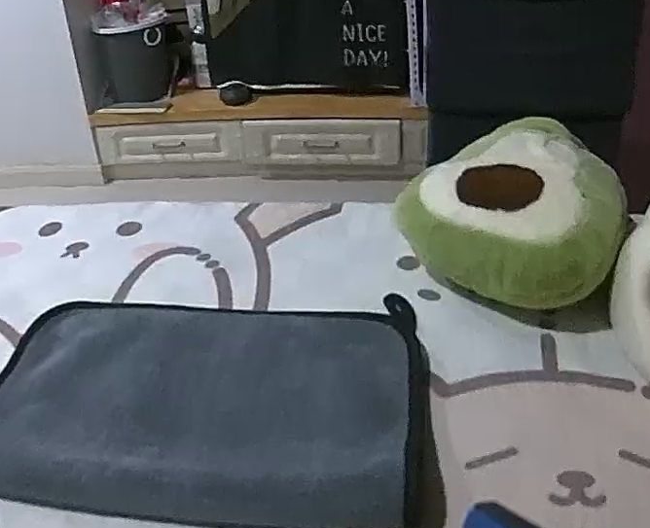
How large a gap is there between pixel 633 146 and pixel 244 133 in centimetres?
117.2

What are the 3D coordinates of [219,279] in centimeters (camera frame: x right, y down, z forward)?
(-8.7, 1.3, 59.5)

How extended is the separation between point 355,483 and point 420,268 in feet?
0.821

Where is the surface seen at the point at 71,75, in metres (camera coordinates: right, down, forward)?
(-0.799, -0.625, 2.184)

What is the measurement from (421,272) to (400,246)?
0.043m

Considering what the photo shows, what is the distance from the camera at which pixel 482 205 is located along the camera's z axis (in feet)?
1.713

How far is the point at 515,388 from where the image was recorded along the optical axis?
1.570 ft

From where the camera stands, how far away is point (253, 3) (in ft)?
6.924

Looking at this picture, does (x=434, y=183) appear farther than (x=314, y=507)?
Yes

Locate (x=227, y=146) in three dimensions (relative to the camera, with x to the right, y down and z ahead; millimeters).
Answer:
(-306, -379, 2284)

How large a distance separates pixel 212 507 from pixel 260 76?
2001 millimetres

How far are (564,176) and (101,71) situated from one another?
2.079 m

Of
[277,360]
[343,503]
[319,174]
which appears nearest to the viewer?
[343,503]

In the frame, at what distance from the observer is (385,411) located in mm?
446

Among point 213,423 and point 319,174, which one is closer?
point 213,423

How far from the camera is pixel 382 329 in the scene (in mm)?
521

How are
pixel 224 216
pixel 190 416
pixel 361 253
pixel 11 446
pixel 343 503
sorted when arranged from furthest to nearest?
pixel 224 216, pixel 361 253, pixel 190 416, pixel 11 446, pixel 343 503

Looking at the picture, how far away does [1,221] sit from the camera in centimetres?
70.6

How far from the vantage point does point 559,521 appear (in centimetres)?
38.6

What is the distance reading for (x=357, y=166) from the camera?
2.275 metres

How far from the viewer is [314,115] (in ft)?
7.216

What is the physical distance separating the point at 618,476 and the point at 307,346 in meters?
0.231
